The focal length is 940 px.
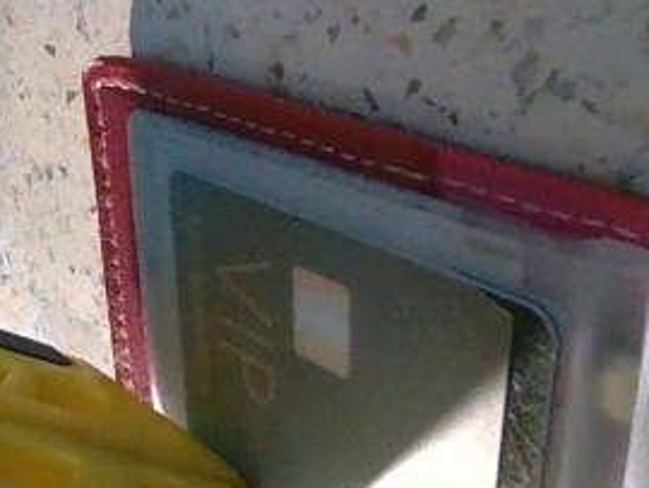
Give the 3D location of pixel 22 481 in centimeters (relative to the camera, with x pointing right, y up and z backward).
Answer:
(-3.4, -2.7, -10.3)

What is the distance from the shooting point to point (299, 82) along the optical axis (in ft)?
0.340

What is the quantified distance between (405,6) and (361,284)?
2.8 cm

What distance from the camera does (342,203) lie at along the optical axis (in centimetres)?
9.7

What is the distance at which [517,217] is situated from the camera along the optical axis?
8.6 centimetres

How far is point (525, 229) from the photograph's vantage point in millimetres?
84

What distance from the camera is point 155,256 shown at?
12.7cm

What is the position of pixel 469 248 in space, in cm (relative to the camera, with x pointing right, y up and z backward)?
(1.3, -0.1, -8.6)

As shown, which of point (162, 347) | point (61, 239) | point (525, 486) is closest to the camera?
point (525, 486)

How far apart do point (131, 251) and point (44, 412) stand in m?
0.028

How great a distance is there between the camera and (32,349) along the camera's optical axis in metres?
0.134

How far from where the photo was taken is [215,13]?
11.0cm

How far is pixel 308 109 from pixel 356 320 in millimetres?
23

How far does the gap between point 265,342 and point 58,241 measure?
0.062 meters

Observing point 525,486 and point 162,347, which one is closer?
point 525,486

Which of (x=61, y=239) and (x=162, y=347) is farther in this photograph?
(x=61, y=239)

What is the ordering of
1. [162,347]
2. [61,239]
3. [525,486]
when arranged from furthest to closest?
1. [61,239]
2. [162,347]
3. [525,486]

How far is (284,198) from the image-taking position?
103 millimetres

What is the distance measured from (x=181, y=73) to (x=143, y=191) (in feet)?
0.056

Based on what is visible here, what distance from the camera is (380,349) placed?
0.098 meters

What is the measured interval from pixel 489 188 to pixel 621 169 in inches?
0.50

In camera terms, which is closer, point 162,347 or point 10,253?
point 162,347

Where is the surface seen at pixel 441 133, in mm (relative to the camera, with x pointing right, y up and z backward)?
(11, 10, -91)
